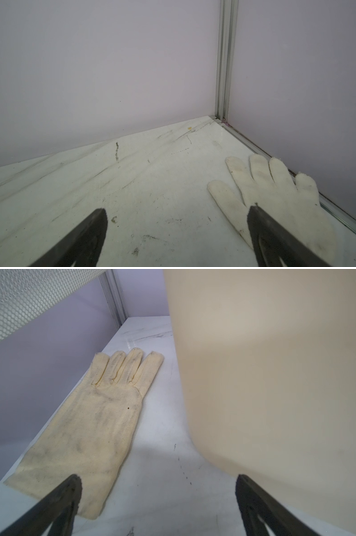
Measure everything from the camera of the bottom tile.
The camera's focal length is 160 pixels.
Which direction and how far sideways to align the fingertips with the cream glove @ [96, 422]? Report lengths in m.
Around 0.082 metres left.
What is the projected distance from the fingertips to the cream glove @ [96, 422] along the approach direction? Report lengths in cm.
Still 11.0 centimetres.
